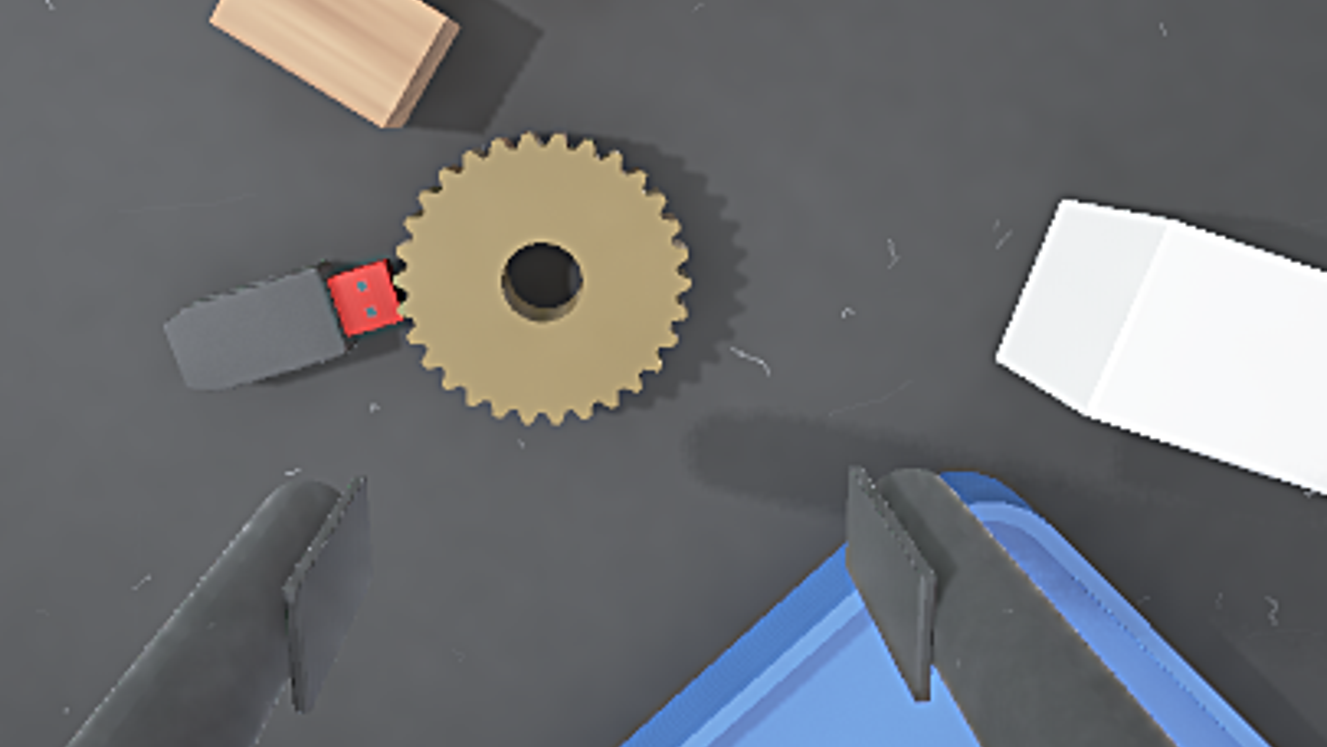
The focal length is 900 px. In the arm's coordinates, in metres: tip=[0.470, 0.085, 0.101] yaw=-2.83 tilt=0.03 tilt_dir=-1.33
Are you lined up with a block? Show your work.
Block: at (332, 21)
Where the gripper would land: (605, 388)
Offset right in the image ≈ -0.046 m
Offset up in the image ≈ 0.072 m
Image right, in the arm's axes = (cos(yaw), sin(yaw)) = (cos(-2.83), sin(-2.83)) = (-0.952, -0.307)
Image up, in the arm's axes = (-sin(yaw), cos(yaw)) = (0.307, -0.952)
Move = offset right × image right + offset up × image up = -0.046 × (-0.952, -0.307) + 0.072 × (0.307, -0.952) = (0.066, -0.054) m
New position = tip + move = (0.470, 0.085) + (0.066, -0.054) = (0.536, 0.031) m
Length of the move = √(0.066² + (-0.054)²) = 0.085 m
Lined up (within 0.02 m)? 0.085 ≥ 0.02, so no
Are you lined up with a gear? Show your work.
Gear: at (525, 335)
Where the gripper would land: (605, 388)
Offset right in the image ≈ -0.015 m
Offset up in the image ≈ 0.014 m
Image right, in the arm's axes = (cos(yaw), sin(yaw)) = (cos(-2.83), sin(-2.83)) = (-0.952, -0.307)
Image up, in the arm's axes = (-sin(yaw), cos(yaw)) = (0.307, -0.952)
Move = offset right × image right + offset up × image up = -0.015 × (-0.952, -0.307) + 0.014 × (0.307, -0.952) = (0.019, -0.009) m
New position = tip + move = (0.470, 0.085) + (0.019, -0.009) = (0.489, 0.076) m
Length of the move = √(0.019² + (-0.009)²) = 0.021 m
Lined up (within 0.02 m)? 0.021 ≥ 0.02, so no
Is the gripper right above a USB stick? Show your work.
USB stick: at (280, 322)
Where the gripper would land: (605, 388)
Offset right in the image ≈ -0.062 m
Offset up in the image ≈ 0.017 m
Image right, in the arm's axes = (cos(yaw), sin(yaw)) = (cos(-2.83), sin(-2.83)) = (-0.952, -0.307)
Image up, in the arm's axes = (-sin(yaw), cos(yaw)) = (0.307, -0.952)
Move = offset right × image right + offset up × image up = -0.062 × (-0.952, -0.307) + 0.017 × (0.307, -0.952) = (0.064, 0.003) m
New position = tip + move = (0.470, 0.085) + (0.064, 0.003) = (0.534, 0.088) m
Length of the move = √(0.064² + 0.003²) = 0.064 m
Lined up (within 0.02 m)? 0.064 ≥ 0.02, so no
